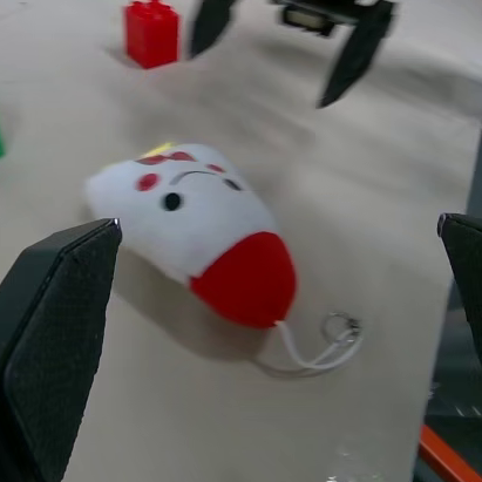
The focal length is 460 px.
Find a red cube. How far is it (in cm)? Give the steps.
Location: (153, 32)
Edges: (124, 34), (178, 31)
Apparent span = √((178 − 124)² + (34 − 31)²) = 54 px
Real span ≈ 4.1 cm
Depth = focal length × real span ÷ apparent span = 460 × 4.1 ÷ 54 = 34.9 cm
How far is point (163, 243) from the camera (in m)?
0.19
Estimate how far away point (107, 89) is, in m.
0.33
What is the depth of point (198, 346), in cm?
19.7
